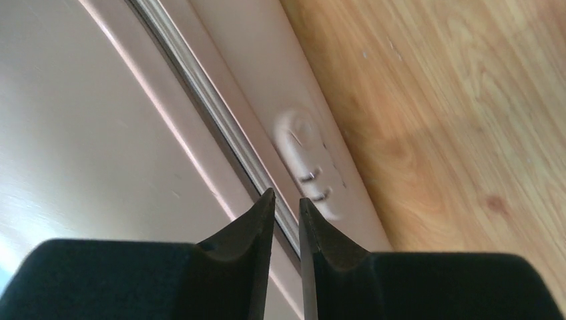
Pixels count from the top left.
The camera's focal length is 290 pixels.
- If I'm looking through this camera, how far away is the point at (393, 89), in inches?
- about 8.2 in
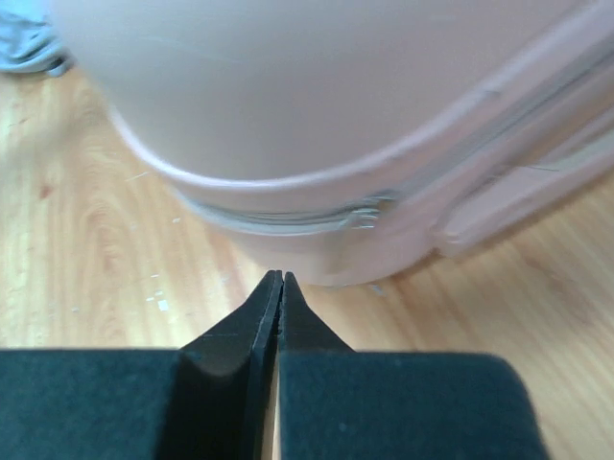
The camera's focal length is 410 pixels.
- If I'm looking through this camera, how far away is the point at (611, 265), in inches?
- about 9.1 in
